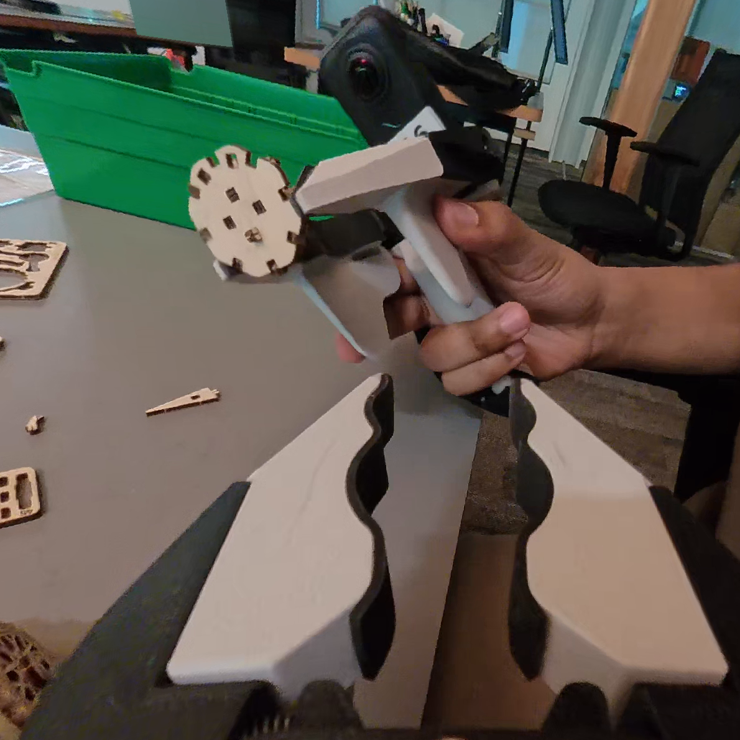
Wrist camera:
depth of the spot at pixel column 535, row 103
Maybe 198.1 cm.
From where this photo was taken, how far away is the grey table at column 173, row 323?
Maybe 34.7 cm.
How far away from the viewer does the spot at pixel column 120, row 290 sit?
I'd estimate 37.9 cm.
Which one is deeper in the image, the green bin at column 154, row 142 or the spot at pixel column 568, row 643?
The green bin at column 154, row 142, it's more distant.
